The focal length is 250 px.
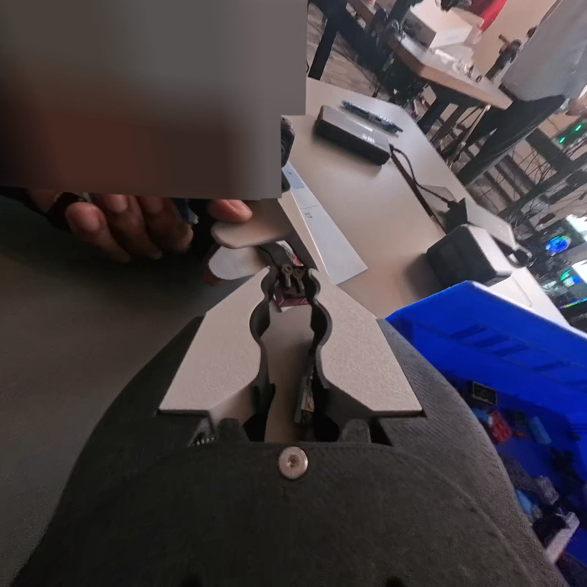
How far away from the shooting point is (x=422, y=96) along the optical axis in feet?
11.25

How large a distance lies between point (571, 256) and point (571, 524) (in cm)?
276.6

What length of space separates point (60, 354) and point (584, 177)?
3269mm

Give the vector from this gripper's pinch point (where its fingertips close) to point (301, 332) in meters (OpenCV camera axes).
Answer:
(0.008, 0.049, 0.064)

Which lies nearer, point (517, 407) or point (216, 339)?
point (216, 339)

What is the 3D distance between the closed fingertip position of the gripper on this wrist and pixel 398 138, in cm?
51.2

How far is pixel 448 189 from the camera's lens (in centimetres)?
47.7

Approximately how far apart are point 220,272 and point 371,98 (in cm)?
60.5

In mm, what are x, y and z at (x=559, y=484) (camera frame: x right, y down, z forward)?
(257, 185, 238)

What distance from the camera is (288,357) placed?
0.20 m

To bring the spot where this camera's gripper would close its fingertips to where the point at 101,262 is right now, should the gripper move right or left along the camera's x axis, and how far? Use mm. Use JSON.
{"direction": "left", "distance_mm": 141}

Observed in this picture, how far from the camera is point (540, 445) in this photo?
0.25 metres

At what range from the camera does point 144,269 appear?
19.2 cm

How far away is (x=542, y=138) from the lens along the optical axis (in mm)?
2009

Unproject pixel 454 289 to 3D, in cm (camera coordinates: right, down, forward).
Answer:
(11.1, -0.2, 17.0)

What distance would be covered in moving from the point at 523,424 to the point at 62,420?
387mm

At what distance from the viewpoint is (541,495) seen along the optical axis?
217 mm

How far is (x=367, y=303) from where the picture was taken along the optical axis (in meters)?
0.26

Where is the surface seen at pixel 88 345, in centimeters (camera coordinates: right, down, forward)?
(-13.0, 3.3, 15.6)

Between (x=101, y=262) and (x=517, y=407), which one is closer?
(x=101, y=262)

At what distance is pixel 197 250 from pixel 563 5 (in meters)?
2.22

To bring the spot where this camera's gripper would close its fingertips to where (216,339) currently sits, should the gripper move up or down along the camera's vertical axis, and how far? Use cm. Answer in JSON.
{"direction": "down", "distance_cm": 3.0}

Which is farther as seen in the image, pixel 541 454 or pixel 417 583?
pixel 541 454

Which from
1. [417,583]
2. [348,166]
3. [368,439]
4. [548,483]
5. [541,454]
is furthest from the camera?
[348,166]

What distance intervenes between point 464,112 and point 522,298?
3101 mm

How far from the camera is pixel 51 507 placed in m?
0.12

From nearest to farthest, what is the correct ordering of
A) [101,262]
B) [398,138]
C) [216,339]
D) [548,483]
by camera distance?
[216,339] → [101,262] → [548,483] → [398,138]
